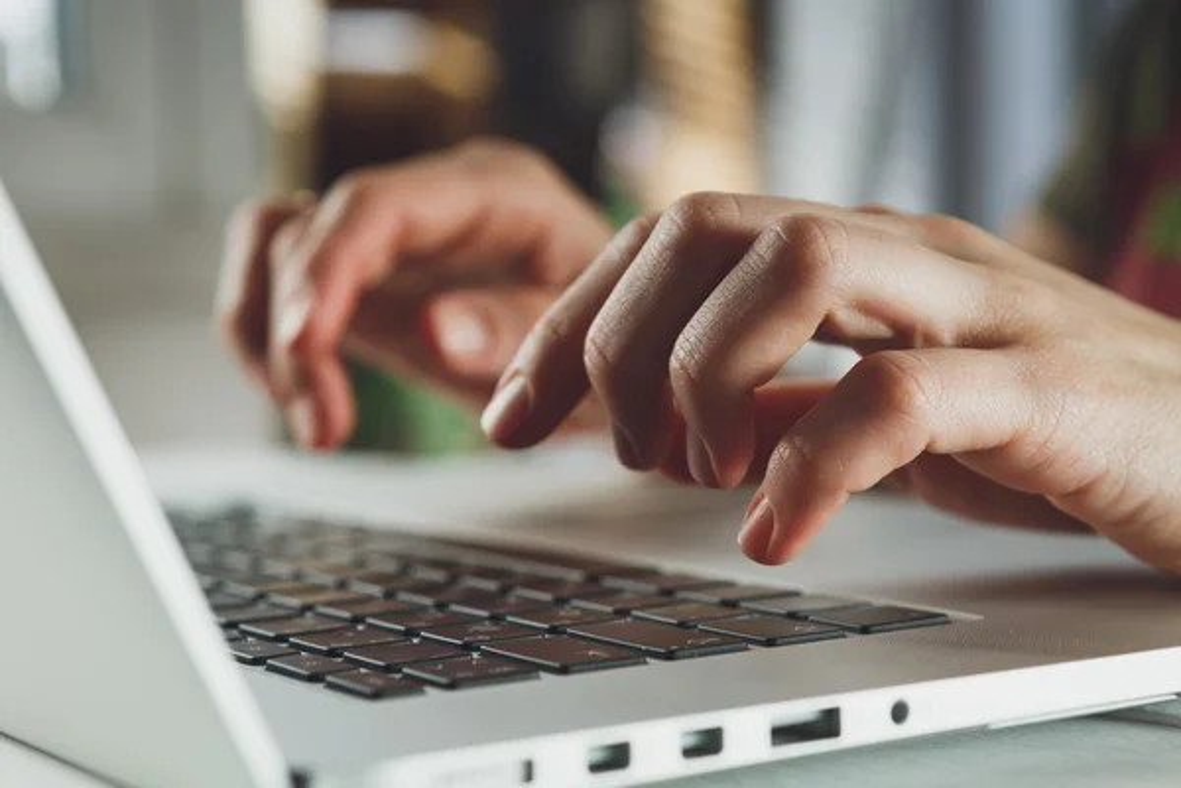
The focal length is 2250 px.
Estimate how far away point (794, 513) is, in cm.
41.2
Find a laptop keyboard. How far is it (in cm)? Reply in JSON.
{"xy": [477, 609], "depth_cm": 42.8}
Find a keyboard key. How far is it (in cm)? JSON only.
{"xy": [660, 639], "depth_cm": 39.8}
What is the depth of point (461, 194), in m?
0.639
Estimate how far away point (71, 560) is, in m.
0.354
